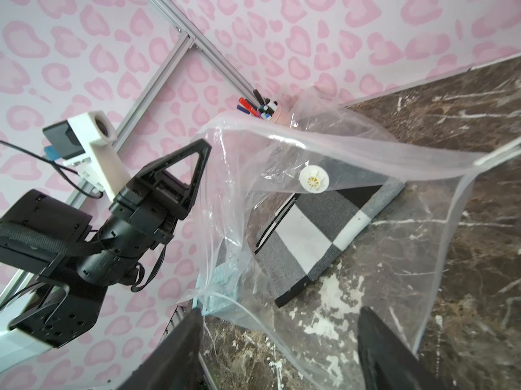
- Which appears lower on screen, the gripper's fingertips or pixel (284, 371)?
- In the shot, pixel (284, 371) appears lower than the gripper's fingertips.
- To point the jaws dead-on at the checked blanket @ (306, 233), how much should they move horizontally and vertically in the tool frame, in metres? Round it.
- It's 0.06 m right and 0.18 m down in the gripper's frame.
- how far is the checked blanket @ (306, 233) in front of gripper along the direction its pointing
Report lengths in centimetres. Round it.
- Approx. 31 cm.
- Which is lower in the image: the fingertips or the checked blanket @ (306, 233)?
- The fingertips are lower in the image.
